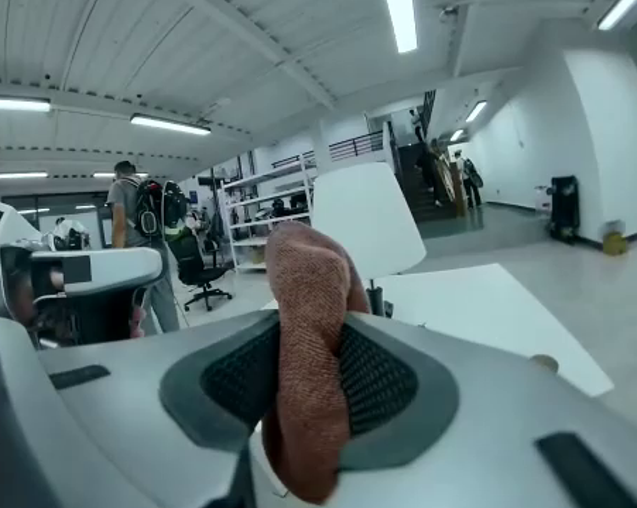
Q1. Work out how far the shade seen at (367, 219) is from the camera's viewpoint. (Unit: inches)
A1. 12.8in.

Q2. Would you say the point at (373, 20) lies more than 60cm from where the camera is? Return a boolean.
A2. True

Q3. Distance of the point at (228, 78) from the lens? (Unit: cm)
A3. 195.9cm.

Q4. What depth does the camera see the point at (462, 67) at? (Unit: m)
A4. 2.084m.

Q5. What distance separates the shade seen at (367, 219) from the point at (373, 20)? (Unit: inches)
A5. 98.8in.

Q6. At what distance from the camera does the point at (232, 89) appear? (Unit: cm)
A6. 221.5cm.

